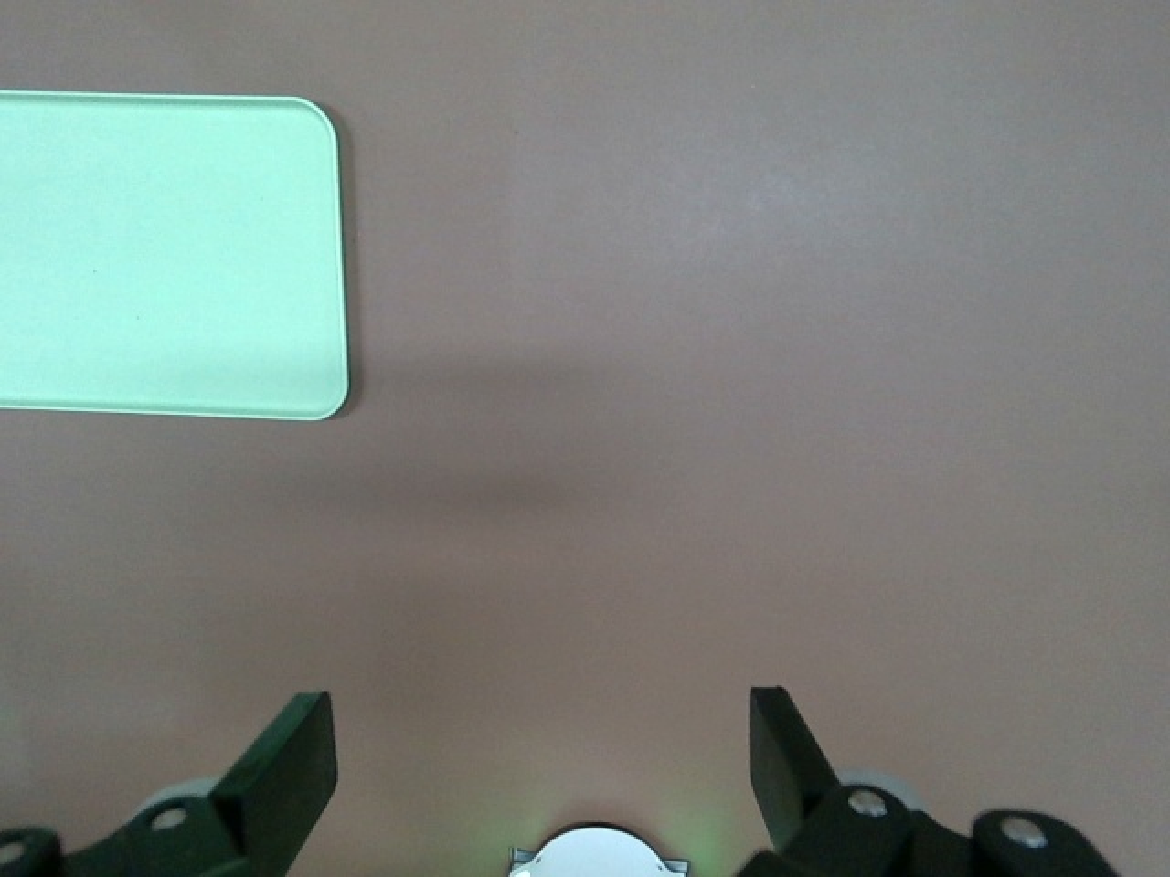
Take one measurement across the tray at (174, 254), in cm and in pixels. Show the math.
Actual size ~ 26.8 cm
Edges: (174, 95), (174, 413)
Size in pixels = 413 - 95 = 318 px
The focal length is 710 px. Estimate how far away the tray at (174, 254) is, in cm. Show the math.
Depth = focal length * actual size / size in pixels = 710 * 26.8 / 318 = 59.8 cm
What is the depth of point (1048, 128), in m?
0.546
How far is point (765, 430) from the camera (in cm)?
61.4
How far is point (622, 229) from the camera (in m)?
0.582
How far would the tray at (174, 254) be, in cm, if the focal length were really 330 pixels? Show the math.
Depth = focal length * actual size / size in pixels = 330 * 26.8 / 318 = 27.8 cm
